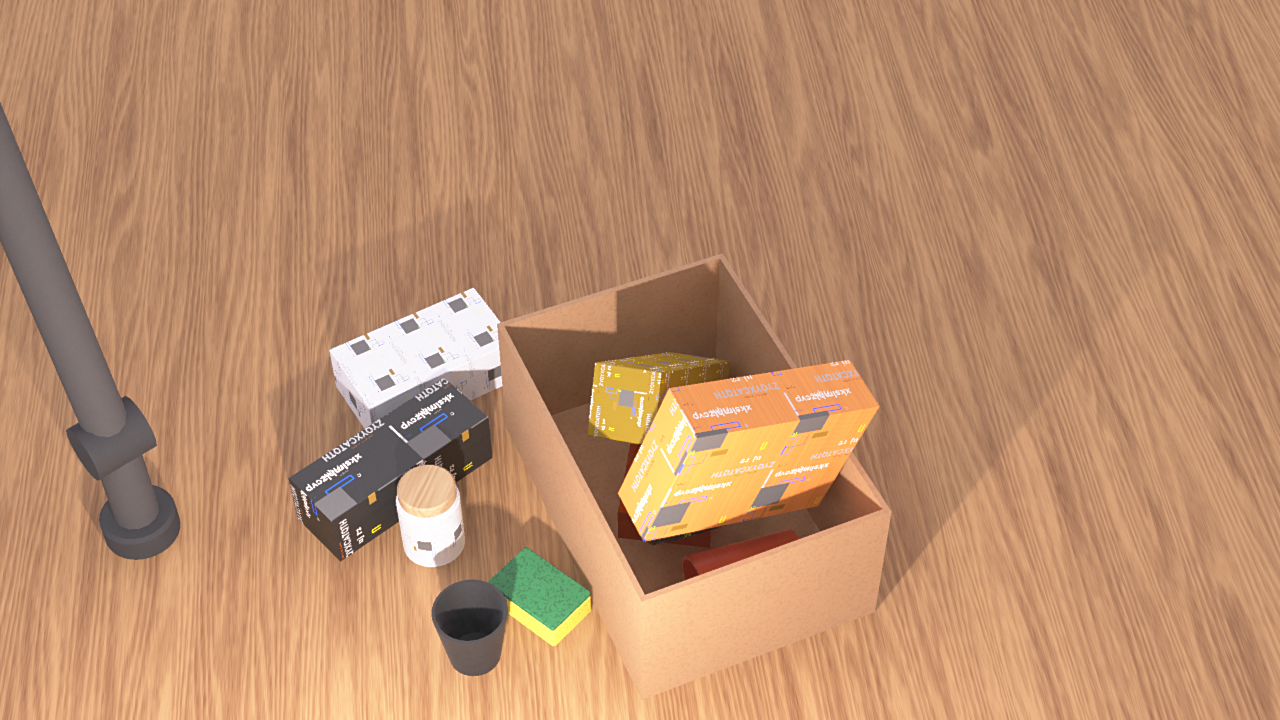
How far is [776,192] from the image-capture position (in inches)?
90.70

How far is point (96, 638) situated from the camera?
1867 mm

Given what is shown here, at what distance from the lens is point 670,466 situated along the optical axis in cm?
169.5

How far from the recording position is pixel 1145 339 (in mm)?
2137

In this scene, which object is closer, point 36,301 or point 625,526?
point 36,301

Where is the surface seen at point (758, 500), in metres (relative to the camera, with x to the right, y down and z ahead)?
(0.115, 0.137, 1.794)

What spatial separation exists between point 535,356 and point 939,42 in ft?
2.795

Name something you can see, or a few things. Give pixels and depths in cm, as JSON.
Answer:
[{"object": "jar", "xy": [430, 516], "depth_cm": 185.8}]

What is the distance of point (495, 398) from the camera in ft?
6.822

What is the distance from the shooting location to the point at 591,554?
6.011ft

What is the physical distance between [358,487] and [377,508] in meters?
0.033

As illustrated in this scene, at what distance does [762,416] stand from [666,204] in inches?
25.57

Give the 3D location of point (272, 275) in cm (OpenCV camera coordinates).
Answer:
(-44.0, -10.1, 220.9)

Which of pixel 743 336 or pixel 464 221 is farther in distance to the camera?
pixel 464 221

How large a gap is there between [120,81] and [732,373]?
0.962m

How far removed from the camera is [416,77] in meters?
2.454

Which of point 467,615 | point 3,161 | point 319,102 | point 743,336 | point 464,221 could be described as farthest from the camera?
point 319,102

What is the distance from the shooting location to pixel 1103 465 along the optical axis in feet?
6.604
